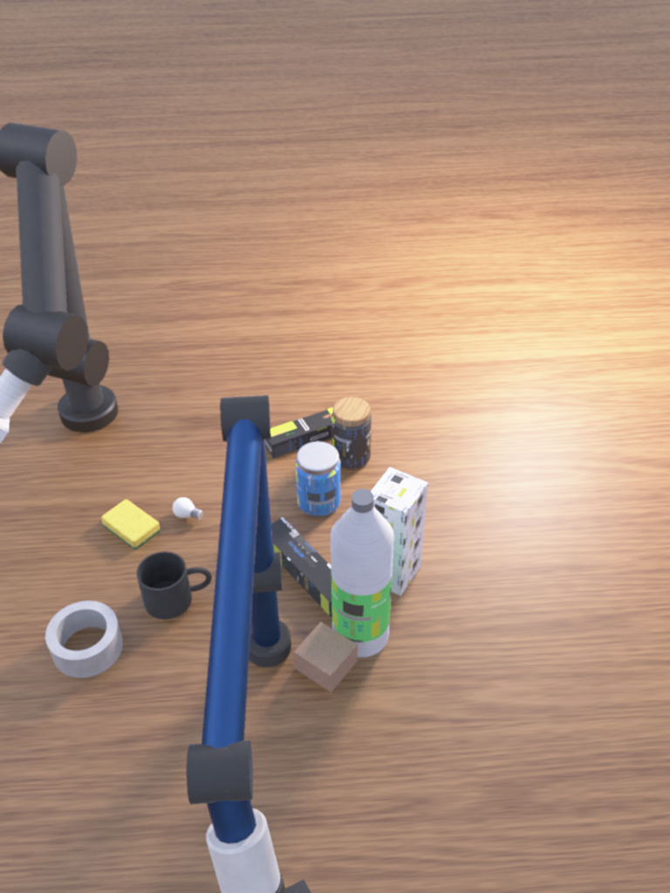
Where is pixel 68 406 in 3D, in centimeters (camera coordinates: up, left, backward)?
(7.7, 52.0, -176.1)

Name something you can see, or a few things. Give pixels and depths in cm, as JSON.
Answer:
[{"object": "jar", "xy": [317, 479], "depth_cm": 152.2}, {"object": "bulb", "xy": [186, 509], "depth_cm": 157.0}]

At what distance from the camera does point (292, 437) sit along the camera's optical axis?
5.540 feet

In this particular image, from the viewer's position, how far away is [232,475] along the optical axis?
1.057 metres

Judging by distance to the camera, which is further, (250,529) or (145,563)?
(145,563)

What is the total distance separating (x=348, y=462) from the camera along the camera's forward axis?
1.658 metres

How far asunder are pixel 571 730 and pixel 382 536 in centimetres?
39.9

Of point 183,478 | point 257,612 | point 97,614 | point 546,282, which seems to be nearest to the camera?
point 257,612

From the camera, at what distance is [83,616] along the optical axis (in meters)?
1.406

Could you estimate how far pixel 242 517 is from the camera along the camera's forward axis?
1.023m

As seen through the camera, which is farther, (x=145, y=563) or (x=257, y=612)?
(x=145, y=563)

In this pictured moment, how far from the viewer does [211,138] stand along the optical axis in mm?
2696

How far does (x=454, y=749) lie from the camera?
1270mm

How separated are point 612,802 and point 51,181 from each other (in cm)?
123.4

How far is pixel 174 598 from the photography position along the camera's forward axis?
1409 millimetres

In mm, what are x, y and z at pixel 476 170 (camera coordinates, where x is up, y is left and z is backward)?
(773, -397, -2529)

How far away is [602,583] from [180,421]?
84.6 cm

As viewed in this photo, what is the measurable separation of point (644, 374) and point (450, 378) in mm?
401
